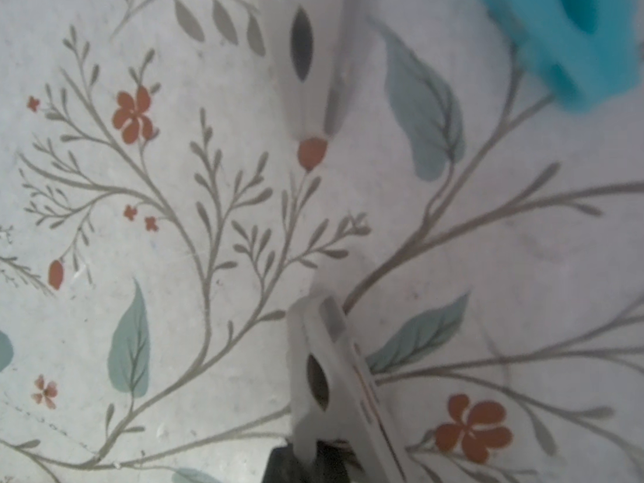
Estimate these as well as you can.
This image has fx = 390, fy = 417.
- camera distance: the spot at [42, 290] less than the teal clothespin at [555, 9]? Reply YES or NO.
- NO
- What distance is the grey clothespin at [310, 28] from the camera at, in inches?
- 2.9 in
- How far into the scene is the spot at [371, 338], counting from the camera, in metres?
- 0.091 m
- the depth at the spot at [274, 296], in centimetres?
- 9.6 cm
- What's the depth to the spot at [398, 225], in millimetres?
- 86 mm
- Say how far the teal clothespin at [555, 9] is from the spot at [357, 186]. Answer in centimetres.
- 4.4 cm
